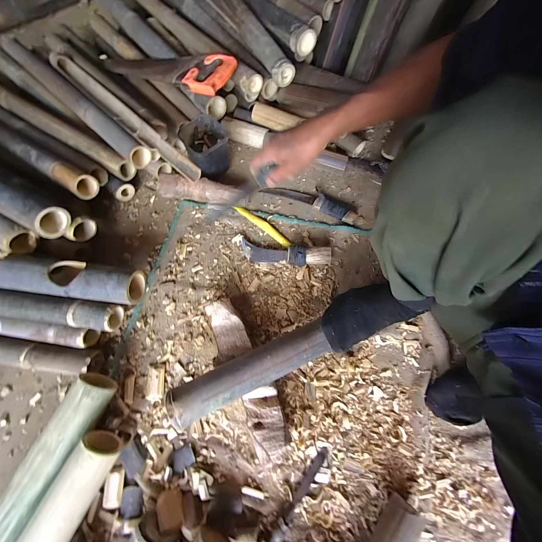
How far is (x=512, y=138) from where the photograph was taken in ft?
0.431

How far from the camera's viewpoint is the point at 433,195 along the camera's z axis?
6.22 inches

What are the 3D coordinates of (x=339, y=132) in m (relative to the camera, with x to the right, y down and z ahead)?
(0.104, -0.213, 0.369)

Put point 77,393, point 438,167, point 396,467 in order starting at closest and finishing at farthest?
point 438,167 → point 77,393 → point 396,467

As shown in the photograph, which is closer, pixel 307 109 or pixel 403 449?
pixel 403 449

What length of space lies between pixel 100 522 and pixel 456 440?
71.2 centimetres

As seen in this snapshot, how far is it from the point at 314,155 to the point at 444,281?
0.271 m

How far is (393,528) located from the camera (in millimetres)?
415

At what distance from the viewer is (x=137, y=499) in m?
0.476

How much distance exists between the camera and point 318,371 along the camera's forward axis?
0.554 meters

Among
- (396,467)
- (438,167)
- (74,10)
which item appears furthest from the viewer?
(74,10)

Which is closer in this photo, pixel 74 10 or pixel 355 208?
pixel 355 208

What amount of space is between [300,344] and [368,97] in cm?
42.3

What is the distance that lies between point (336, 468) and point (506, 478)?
269 mm

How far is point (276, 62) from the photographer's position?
1.882 feet

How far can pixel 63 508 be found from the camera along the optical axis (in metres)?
0.403

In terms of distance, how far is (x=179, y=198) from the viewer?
0.702 m

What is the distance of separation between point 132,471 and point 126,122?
796 mm

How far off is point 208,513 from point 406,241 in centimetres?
58.7

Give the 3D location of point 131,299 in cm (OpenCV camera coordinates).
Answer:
(-29.9, 6.1, 52.6)

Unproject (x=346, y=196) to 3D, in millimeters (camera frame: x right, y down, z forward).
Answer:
(225, -224, 727)

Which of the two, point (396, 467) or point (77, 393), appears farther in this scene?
point (396, 467)

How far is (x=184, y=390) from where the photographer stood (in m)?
0.442
